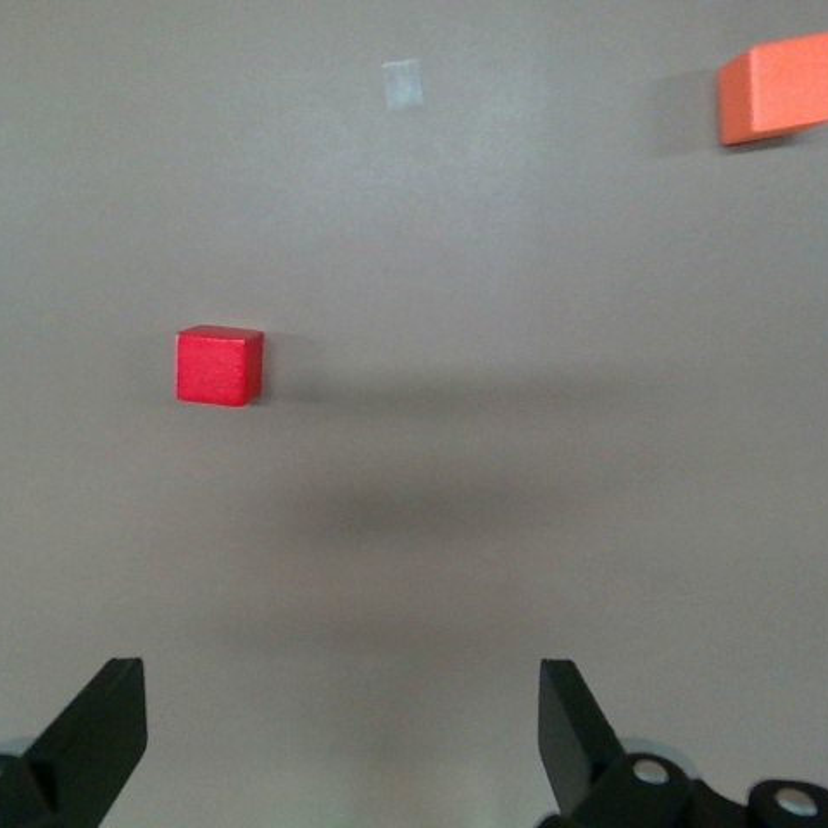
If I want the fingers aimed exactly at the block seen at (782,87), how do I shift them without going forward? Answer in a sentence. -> To line the gripper up with the block seen at (782,87), it should move 0.249m to the right and 0.243m up.
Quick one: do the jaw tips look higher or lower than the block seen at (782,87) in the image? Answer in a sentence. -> The jaw tips are lower in the image.
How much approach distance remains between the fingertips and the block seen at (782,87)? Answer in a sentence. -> Depth-wise, along the approach, the block seen at (782,87) lies in front of the fingers by 0.259m.
